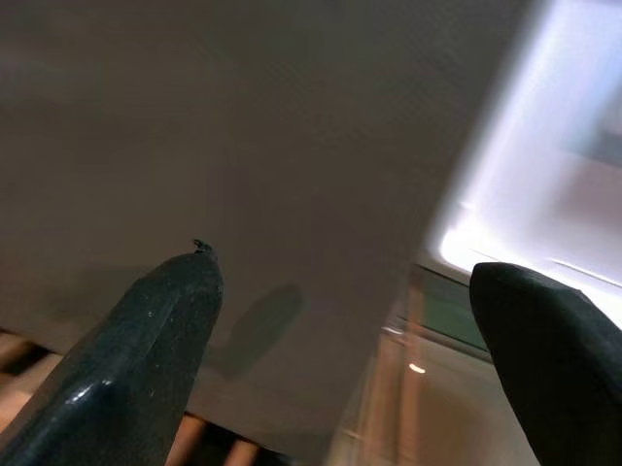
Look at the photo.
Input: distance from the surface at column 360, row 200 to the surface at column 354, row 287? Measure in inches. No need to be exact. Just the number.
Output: 2
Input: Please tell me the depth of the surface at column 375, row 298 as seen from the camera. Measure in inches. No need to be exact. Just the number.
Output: 9
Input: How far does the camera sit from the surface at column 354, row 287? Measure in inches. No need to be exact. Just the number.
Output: 9
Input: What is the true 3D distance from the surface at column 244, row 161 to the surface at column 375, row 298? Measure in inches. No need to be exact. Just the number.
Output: 4
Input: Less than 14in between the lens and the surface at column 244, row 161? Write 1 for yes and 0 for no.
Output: 1
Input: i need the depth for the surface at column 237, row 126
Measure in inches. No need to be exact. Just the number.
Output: 8
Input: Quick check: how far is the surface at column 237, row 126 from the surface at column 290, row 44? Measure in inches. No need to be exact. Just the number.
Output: 2
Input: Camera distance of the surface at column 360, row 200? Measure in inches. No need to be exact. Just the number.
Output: 8
